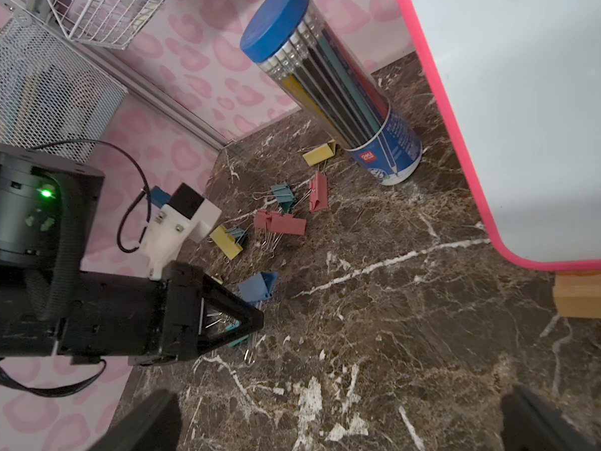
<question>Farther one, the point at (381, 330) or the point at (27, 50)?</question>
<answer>Looks like the point at (27, 50).</answer>
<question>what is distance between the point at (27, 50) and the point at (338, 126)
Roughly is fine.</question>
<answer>Just about 549 mm.</answer>
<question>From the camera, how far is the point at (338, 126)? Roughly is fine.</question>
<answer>Roughly 322 mm from the viewpoint.</answer>
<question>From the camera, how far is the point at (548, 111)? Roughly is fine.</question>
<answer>140 mm, roughly.</answer>
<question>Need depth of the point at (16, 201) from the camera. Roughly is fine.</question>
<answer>The point at (16, 201) sits about 221 mm away.</answer>
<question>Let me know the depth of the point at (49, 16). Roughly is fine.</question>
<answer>About 641 mm.</answer>
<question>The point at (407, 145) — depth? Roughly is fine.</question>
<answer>The depth is 347 mm.</answer>
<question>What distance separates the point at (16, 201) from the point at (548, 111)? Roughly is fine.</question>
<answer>295 mm</answer>
